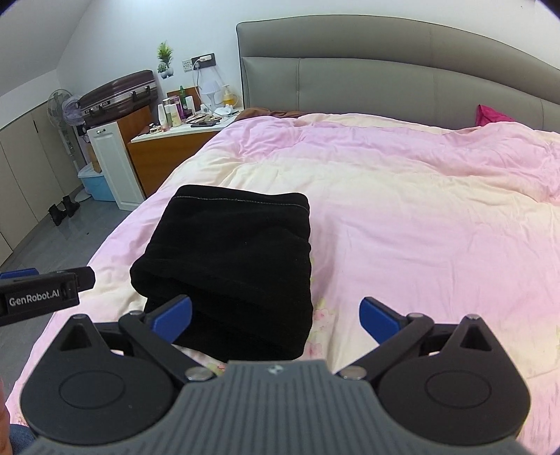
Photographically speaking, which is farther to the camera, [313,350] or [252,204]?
[252,204]

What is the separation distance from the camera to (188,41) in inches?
50.52

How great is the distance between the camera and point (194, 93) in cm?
150.5

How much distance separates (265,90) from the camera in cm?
120.3

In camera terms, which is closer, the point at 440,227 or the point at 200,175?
the point at 440,227

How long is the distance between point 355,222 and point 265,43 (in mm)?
1133

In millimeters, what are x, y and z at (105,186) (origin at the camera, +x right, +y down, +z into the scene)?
(-1457, -402, 1858)

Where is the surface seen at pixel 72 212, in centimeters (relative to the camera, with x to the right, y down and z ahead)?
(-200.3, -21.0, 198.7)

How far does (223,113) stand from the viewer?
4.402ft

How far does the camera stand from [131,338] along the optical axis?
0.220ft

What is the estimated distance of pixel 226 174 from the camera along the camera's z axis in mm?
723

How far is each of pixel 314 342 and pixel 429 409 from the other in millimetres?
321

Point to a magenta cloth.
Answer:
(489, 116)

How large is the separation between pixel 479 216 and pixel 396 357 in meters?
0.609

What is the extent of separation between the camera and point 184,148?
1309 mm

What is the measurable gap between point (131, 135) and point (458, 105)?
186.7cm

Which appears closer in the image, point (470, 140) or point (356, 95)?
point (470, 140)

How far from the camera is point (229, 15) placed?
111.0 cm
